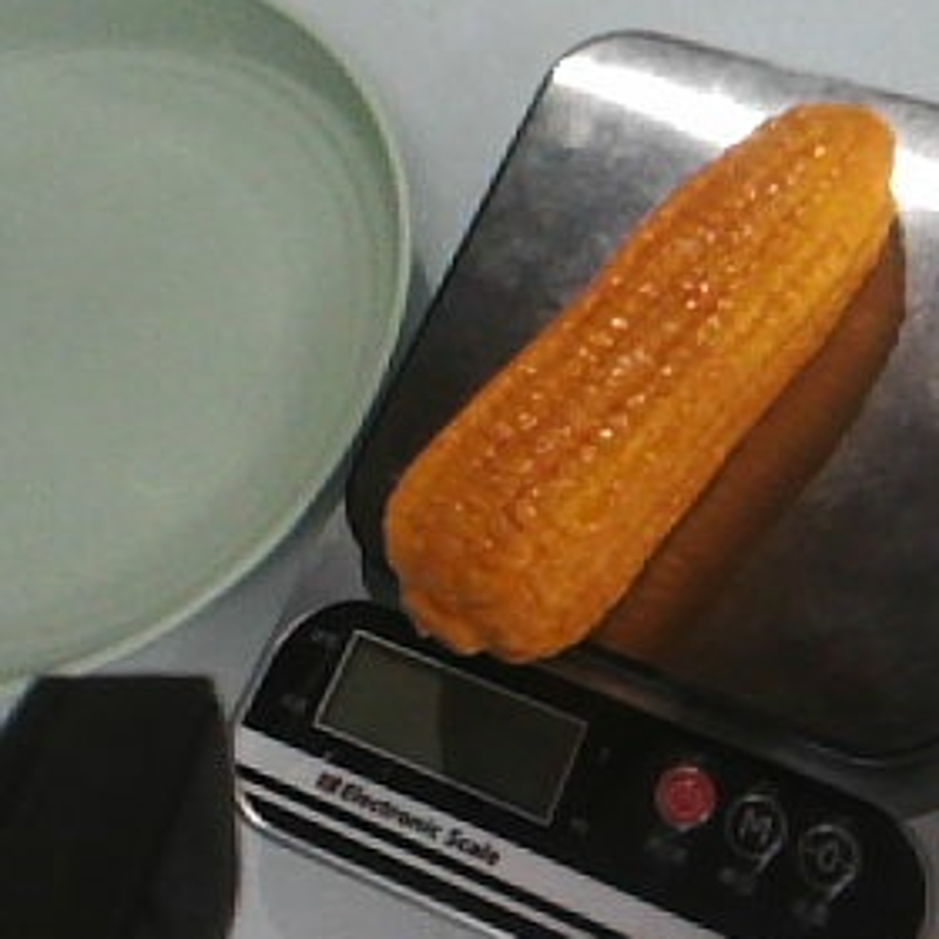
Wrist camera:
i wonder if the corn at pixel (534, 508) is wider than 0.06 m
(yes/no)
No.
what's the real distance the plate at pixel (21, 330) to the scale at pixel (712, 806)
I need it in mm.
Roughly 211 mm.
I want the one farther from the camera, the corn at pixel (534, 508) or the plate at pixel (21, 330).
The more distant is the plate.
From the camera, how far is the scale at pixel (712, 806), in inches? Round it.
About 13 in from the camera.
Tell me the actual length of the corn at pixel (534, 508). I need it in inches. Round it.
Approximately 5 in.
